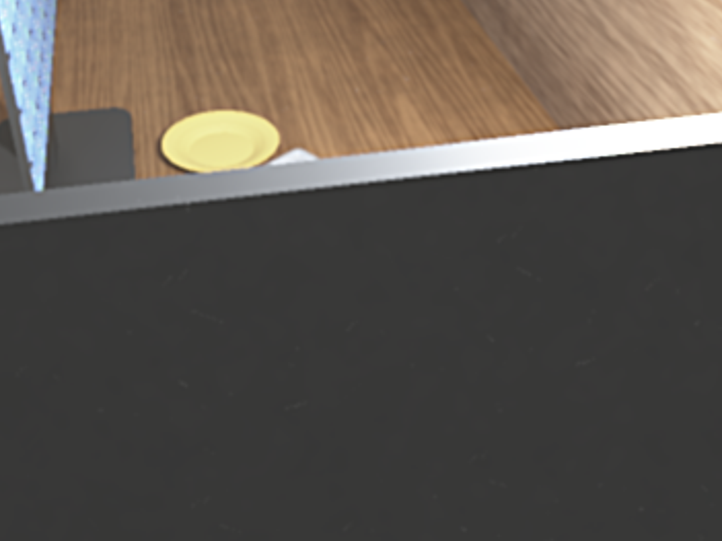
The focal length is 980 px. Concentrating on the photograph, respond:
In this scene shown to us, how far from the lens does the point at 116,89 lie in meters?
1.307

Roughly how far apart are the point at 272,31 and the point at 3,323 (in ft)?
3.686

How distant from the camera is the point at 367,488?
0.514 m

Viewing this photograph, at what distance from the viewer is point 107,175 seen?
3.698ft

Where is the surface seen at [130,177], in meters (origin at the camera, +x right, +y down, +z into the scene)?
(-0.267, -0.107, 1.125)

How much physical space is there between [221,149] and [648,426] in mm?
763

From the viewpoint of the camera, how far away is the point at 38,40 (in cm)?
99.5

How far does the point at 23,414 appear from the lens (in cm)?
42.8

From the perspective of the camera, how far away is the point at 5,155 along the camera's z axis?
1.157m

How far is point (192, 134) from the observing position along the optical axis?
47.44 inches

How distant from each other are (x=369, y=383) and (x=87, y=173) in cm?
75.7

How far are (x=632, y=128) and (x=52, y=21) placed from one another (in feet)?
3.007

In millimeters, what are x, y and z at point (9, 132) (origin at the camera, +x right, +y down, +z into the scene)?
(-438, -171, 1197)

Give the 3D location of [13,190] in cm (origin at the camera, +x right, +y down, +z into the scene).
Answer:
(-39.7, -9.1, 110.0)

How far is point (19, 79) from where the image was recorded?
83.0 centimetres

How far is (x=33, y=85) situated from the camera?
92.4 centimetres
